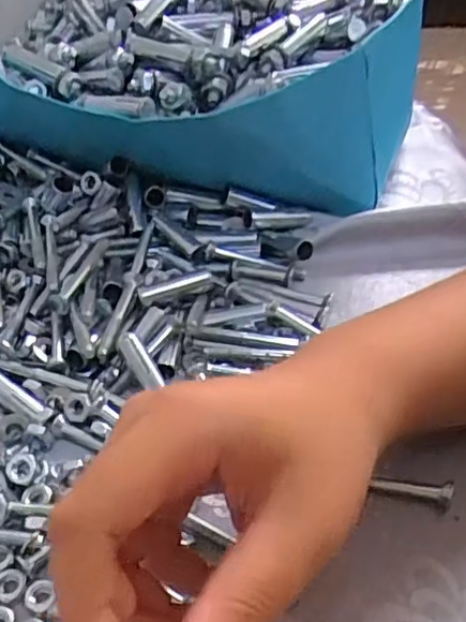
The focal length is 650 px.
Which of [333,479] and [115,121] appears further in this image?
[115,121]

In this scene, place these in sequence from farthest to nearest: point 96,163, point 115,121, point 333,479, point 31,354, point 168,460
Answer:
point 96,163
point 115,121
point 31,354
point 333,479
point 168,460

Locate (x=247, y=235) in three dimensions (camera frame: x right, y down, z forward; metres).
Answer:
(0.007, -0.041, 0.387)

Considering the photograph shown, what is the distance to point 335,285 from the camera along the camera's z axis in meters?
0.37

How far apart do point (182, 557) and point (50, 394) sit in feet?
0.42

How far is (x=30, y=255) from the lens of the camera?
0.36 metres

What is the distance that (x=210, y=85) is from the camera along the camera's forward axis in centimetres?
36.9

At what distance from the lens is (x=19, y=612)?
22.9cm

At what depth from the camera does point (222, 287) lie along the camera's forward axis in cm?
35.2

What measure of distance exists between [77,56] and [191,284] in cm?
15.1

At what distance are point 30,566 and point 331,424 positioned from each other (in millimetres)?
134

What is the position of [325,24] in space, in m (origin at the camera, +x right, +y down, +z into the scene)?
(0.050, -0.161, 0.413)

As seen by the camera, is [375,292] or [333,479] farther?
[375,292]

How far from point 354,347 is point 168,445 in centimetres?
9.4

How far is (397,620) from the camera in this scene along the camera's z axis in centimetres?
23.6

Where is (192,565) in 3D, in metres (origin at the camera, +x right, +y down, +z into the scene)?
(-0.013, 0.083, 0.203)

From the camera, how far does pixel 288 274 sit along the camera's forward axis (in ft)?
1.21

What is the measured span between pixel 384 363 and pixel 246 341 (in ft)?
0.38

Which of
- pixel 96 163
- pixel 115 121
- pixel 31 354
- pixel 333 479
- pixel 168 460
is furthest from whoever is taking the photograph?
pixel 96 163

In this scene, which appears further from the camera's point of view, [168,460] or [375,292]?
[375,292]

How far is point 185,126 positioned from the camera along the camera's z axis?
13.73 inches

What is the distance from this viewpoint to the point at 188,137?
35.9 cm

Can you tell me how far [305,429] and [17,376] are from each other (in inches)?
6.89
